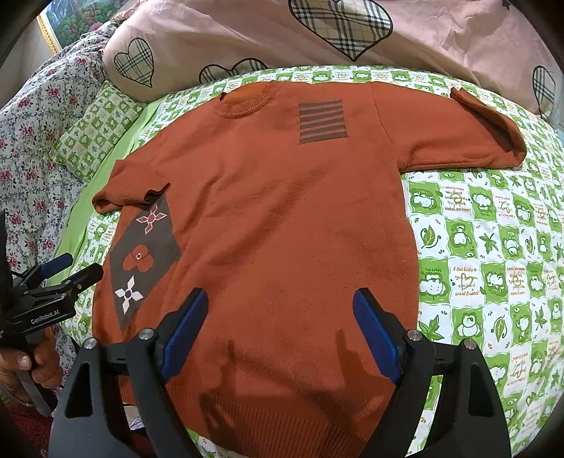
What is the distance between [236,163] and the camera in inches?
11.19

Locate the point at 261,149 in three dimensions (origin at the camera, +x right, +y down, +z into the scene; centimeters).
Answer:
(-2.5, -11.8, 28.4)

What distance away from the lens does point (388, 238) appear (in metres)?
0.181

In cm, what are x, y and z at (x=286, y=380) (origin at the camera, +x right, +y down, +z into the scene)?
(0.6, 11.8, 14.9)

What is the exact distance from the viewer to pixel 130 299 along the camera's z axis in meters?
0.226

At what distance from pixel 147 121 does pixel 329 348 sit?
2.102 feet

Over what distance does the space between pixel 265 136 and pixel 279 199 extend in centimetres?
11.7

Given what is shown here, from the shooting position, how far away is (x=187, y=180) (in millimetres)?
297

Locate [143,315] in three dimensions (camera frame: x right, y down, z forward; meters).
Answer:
(-0.163, 0.096, 0.211)

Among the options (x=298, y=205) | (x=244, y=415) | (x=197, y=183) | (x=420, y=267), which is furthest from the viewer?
(x=197, y=183)

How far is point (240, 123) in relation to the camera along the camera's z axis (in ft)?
1.041

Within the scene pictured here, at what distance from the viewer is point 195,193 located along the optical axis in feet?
0.920

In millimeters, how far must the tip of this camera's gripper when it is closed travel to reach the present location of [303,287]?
63

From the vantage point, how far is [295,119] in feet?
0.948

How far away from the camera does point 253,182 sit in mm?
262

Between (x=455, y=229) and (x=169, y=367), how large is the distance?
24.4cm

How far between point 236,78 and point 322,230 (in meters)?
0.420

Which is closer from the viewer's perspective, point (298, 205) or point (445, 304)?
point (445, 304)

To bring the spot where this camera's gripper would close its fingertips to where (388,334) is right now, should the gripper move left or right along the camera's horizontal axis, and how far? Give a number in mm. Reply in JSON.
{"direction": "right", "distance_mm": 43}

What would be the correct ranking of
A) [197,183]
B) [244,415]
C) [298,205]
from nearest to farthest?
[244,415], [298,205], [197,183]

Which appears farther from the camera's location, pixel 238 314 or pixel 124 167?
pixel 124 167

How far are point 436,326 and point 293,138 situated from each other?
0.273 meters

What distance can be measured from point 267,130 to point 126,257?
0.280 meters

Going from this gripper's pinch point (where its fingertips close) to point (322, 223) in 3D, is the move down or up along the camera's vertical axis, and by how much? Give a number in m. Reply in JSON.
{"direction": "up", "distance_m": 0.047}

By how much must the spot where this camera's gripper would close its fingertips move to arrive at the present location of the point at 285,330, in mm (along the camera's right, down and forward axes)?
(4, 45, 44)

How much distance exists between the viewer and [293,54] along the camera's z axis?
33.5 cm
